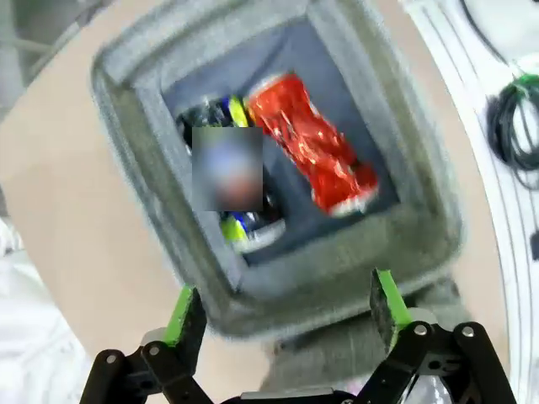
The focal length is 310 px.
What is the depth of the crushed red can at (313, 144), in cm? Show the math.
Real size ≈ 4.2 cm
Opposite edges: (294, 161), (335, 128)
Size in the image = √((335 − 294)² + (161 − 128)²) = 53 px
Distance from the camera = focal length × real size ÷ size in the image = 310 × 4.2 ÷ 53 = 24.6 cm
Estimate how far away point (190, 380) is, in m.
0.079
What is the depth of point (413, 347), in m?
0.085
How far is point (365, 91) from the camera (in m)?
0.251
